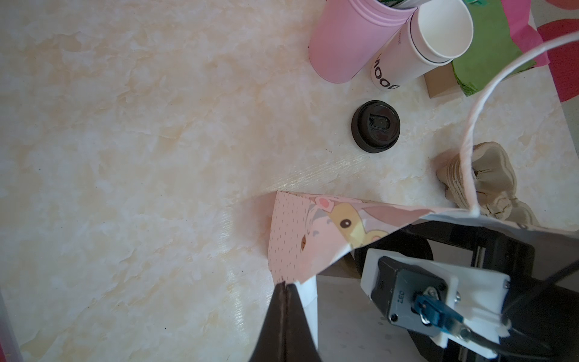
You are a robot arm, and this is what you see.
Input: Panning which way, left or right, would be a mistake if you want the white cup centred in the shot?
Output: left
Input: If this picture were rotated 90 degrees counterclockwise, which of the white cup or the black lid would be further left?
Output: the white cup
Input: Which side edge of the frame is the white cup closest to: left or right?
Output: right
